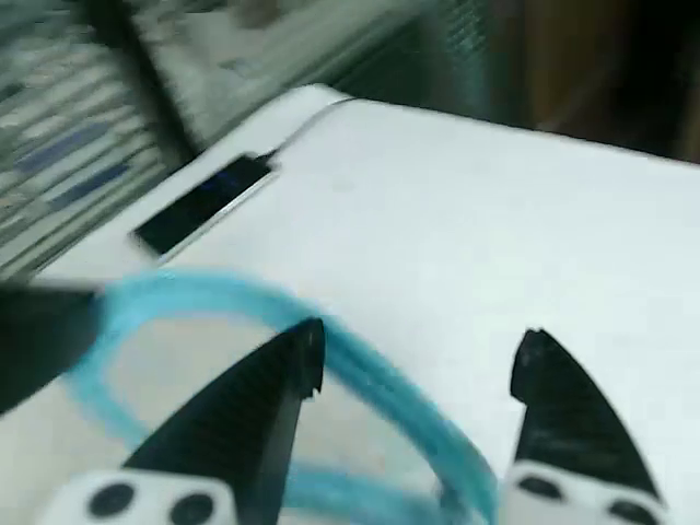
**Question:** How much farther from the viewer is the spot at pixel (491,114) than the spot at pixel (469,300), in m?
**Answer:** 0.687

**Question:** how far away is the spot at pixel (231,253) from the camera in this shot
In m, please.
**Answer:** 0.486

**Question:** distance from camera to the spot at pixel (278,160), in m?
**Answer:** 0.567

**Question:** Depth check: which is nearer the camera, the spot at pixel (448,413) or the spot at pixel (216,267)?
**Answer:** spot at pixel (448,413)

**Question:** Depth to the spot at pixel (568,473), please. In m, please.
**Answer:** 0.079

